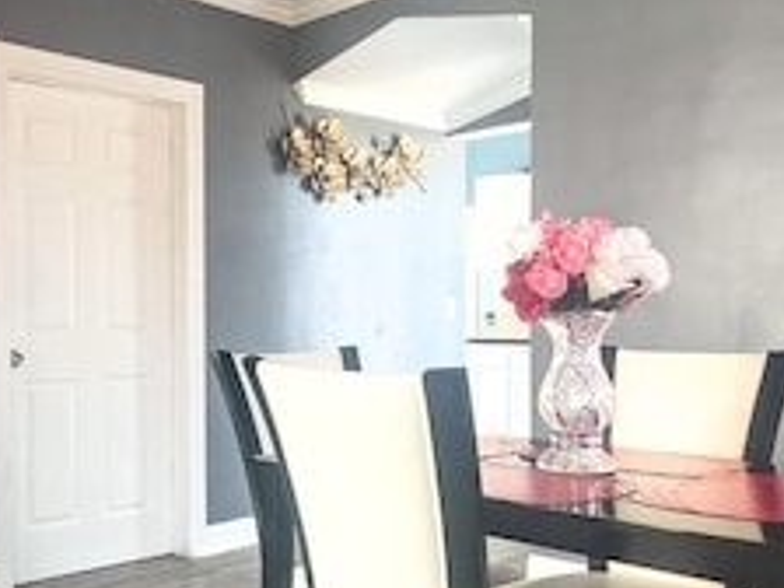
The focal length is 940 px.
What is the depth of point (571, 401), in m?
2.025
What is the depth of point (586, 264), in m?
1.900
